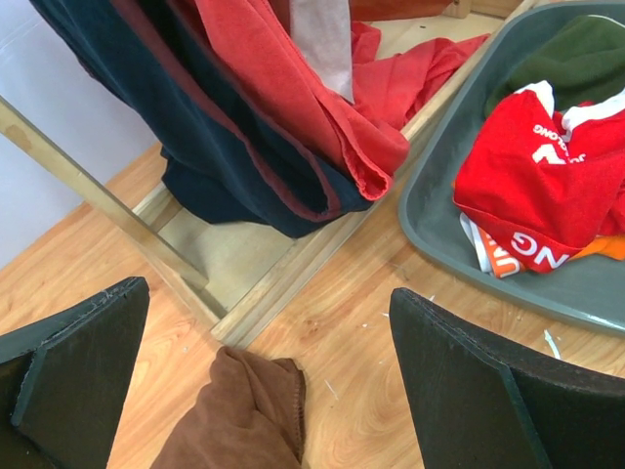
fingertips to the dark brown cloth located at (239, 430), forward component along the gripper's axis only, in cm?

Approx. 2.4 cm.

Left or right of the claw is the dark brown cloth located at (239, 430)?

Left.

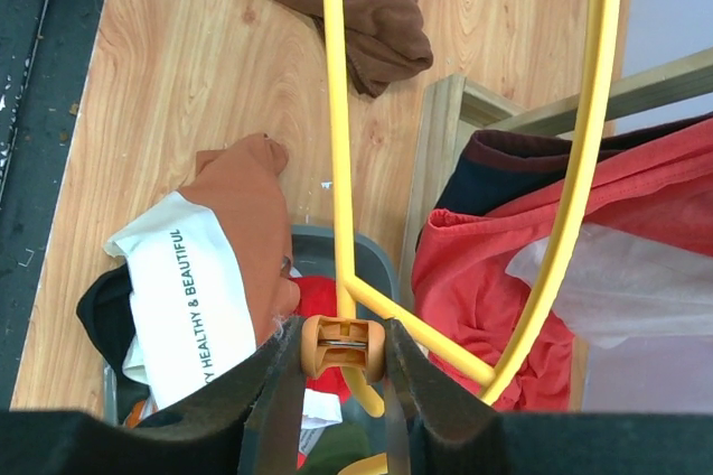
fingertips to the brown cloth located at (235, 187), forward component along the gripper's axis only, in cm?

Approx. 23.1 cm.

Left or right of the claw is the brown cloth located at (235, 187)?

Left.

